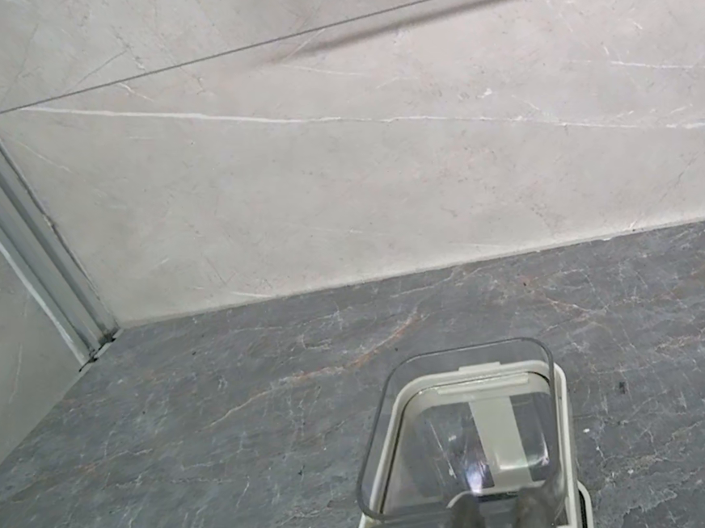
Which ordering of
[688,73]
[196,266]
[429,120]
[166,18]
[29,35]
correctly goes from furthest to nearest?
[196,266] → [29,35] → [166,18] → [429,120] → [688,73]

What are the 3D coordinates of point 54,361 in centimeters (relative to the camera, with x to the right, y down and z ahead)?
(-30.2, 9.4, 70.6)

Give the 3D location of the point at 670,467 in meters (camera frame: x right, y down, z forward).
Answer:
(0.173, 0.106, 0.270)

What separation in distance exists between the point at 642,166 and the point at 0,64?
1.981 ft

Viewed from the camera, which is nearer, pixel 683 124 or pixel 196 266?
pixel 683 124

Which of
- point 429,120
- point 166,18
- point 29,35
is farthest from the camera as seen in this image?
point 29,35

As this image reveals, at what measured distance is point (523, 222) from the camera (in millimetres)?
513

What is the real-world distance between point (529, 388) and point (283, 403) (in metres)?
0.257

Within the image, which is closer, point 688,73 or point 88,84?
point 688,73

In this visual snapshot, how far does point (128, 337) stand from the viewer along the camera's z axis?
2.165ft

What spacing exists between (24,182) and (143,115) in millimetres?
166

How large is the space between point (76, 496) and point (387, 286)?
0.271 m

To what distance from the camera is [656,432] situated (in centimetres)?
28.9

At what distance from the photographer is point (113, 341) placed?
2.183ft

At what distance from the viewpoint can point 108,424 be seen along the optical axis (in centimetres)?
53.8

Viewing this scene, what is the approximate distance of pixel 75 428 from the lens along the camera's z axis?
552 mm

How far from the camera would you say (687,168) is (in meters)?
0.434

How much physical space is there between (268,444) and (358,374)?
0.077 m

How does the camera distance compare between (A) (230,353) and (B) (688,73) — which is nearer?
(B) (688,73)

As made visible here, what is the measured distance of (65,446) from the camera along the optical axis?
0.534 metres

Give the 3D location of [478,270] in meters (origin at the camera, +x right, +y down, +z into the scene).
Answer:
(0.120, 0.006, 0.497)

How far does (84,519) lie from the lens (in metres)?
0.450

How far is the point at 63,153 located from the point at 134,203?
0.249 ft
